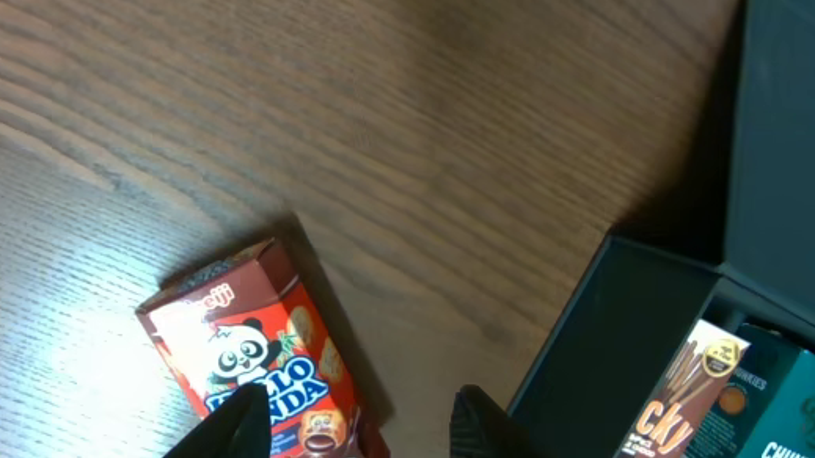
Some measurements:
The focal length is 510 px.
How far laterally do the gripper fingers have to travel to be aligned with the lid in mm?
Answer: Right 214 millimetres
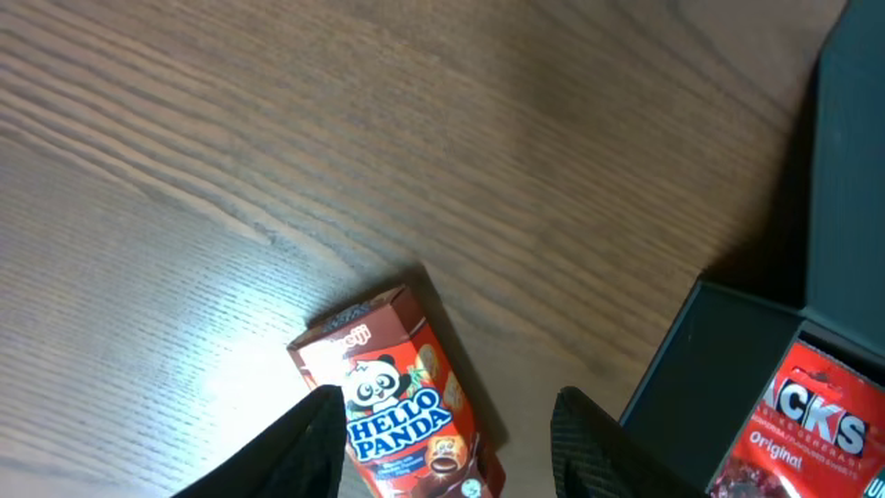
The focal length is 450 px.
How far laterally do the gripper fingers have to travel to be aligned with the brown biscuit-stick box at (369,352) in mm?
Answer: Left 41 millimetres
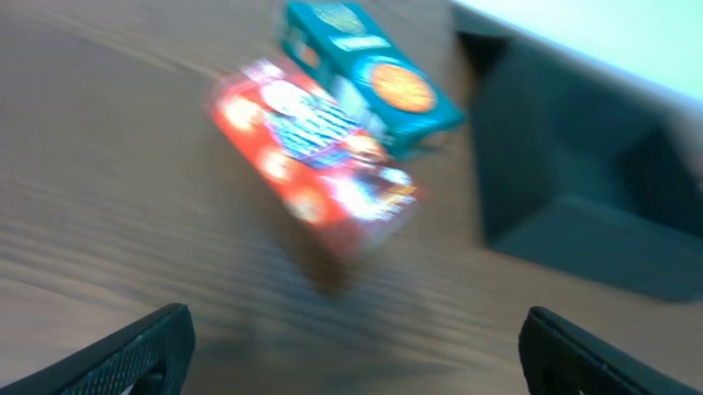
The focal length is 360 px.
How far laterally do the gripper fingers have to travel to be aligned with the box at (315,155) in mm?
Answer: Left 22 millimetres
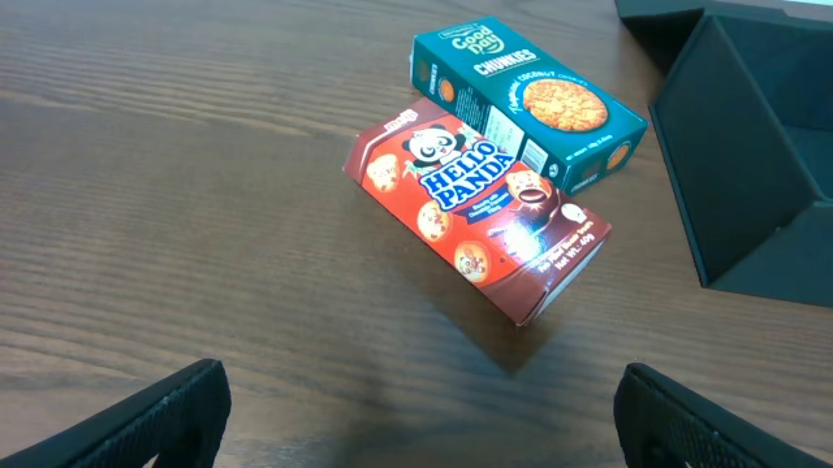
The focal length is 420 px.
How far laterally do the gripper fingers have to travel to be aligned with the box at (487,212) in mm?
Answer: Right 35 millimetres
